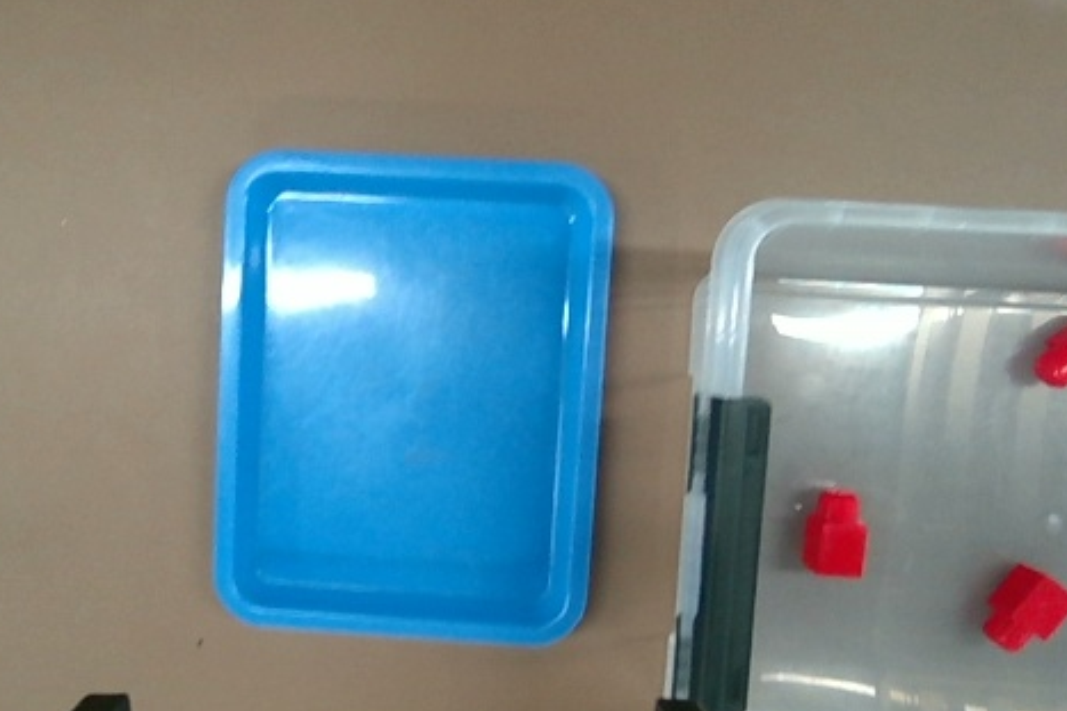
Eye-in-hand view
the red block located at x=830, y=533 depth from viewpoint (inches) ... 23.7
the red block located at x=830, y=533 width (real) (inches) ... 1.7
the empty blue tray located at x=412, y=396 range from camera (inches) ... 25.2
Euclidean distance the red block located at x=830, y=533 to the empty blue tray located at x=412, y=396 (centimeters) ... 30.4
